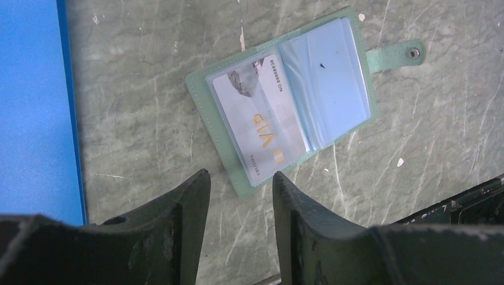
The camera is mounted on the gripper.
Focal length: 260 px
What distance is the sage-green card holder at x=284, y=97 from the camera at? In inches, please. 8.0in
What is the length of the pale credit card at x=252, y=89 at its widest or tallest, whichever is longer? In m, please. 0.090m
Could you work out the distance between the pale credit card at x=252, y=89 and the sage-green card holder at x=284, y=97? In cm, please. 2.8cm
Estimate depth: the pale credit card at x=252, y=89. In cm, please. 19.0cm
